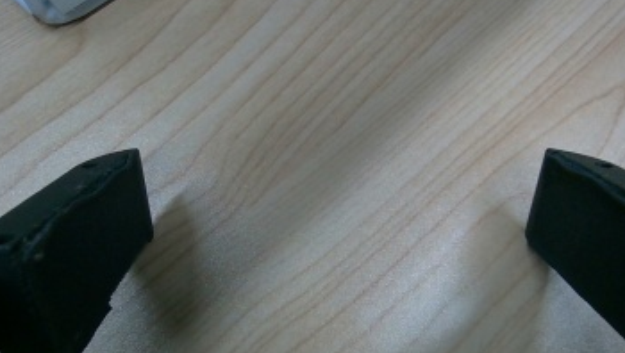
The camera's distance to the point at <199, 213> comes out to 11.5 centimeters.
The point at <574, 173> has a depth from the camera of 7.8 centimeters.
The distance from the point at <199, 213> to the point at <574, 173> is 9.5 centimeters.
